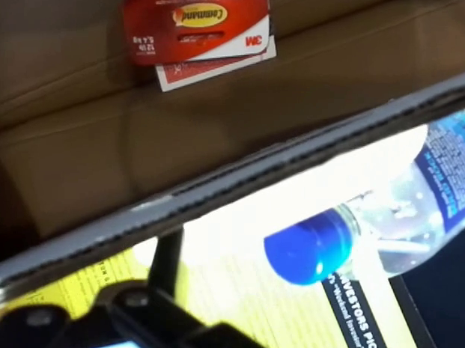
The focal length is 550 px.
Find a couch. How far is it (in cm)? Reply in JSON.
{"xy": [322, 96], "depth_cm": 41.4}
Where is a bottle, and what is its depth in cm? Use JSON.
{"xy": [412, 215], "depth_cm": 22.3}
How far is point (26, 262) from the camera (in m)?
0.122
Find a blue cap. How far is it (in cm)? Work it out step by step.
Pixel: (311, 246)
Edge pixels: (272, 267), (352, 232)
Size in pixels = √((352 − 272)² + (267 − 232)²) = 87 px
True size ≈ 3.3 cm
Distance from the camera = focal length × true size / size in pixels = 550 × 3.3 / 87 = 20.9 cm
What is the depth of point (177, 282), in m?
0.126
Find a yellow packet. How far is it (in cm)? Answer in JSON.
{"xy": [239, 305], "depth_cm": 30.7}
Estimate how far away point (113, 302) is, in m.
0.115
